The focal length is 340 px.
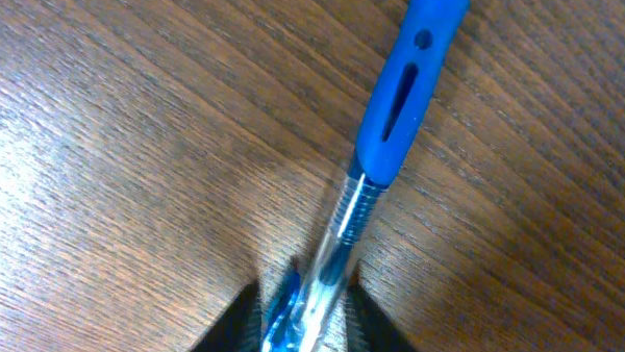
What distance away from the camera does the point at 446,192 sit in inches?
3.49

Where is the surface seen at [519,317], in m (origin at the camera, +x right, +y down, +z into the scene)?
(0.063, 0.043, 0.102)

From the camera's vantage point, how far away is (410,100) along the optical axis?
0.073 meters

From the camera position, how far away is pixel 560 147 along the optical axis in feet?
0.281

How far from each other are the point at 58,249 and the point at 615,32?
148 millimetres

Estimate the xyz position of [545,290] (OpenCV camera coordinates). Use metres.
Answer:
(0.069, 0.034, 0.099)

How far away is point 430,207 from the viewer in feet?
0.295

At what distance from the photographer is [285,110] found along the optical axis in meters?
0.080

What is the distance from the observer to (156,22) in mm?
74

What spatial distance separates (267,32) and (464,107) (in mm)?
49

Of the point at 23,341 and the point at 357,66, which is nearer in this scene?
the point at 357,66

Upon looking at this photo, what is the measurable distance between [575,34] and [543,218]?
1.81 inches

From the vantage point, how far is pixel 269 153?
0.274 feet

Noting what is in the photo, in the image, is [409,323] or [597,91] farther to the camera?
[409,323]

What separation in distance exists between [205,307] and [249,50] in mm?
72

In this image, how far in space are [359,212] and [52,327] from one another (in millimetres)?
97

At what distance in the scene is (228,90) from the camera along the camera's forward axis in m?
0.078

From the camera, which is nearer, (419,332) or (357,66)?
(357,66)

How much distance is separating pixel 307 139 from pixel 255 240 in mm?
31

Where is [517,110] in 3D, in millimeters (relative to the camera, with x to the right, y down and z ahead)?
(50, -16, 82)

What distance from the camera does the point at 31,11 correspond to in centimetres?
7.2
